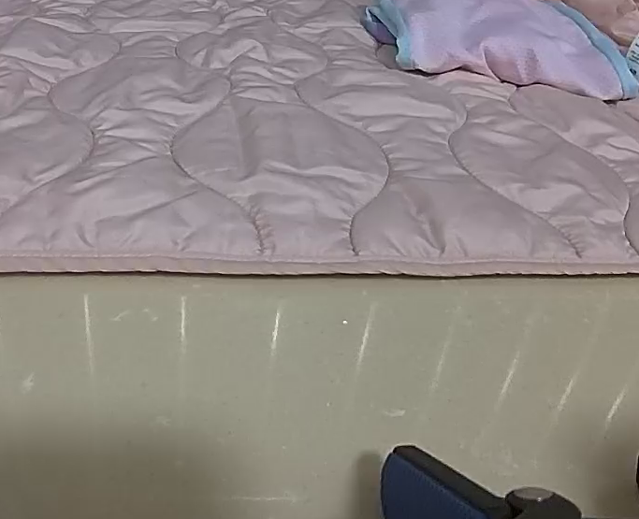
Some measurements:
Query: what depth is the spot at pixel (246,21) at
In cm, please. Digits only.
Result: 41.9
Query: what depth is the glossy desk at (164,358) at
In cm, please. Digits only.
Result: 18.8
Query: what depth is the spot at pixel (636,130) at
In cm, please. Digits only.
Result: 37.1
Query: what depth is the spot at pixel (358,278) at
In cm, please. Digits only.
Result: 23.1
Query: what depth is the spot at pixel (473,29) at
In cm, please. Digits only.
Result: 40.0
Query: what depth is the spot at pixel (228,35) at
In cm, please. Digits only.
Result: 39.5
